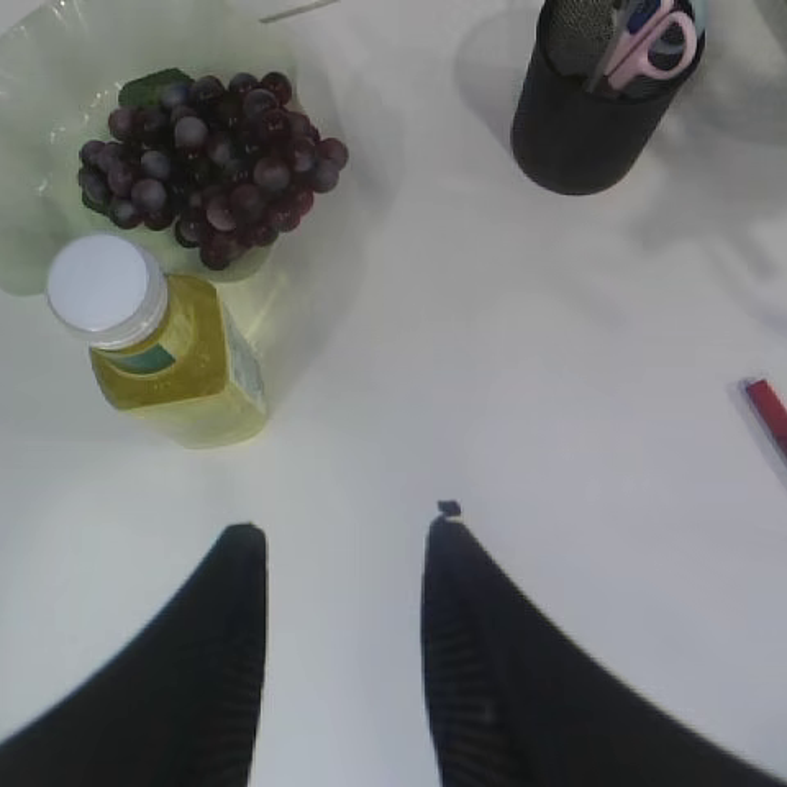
Prompt: Camera-to-bottle @ <181, 361> range? Give it in inches.
Response: 13.5 inches.

Prompt: Teleop check — nudging the hand 20 inches forward, would it still be short of the grape @ <212, 163>? True or false?
Response: False.

Prompt: Is the grape @ <212, 163> on the gripper's right or left side?
Response: Left.

Prompt: How far sideways must you move the gripper to be aligned with the bottle @ <181, 361>? Give it in inches.
Response: 2.7 inches left.

Prompt: Tell me whether the grape @ <212, 163> is above or below the gripper axis in the wrist view, and how far. Give it in inches.
Response: 0.8 inches up.

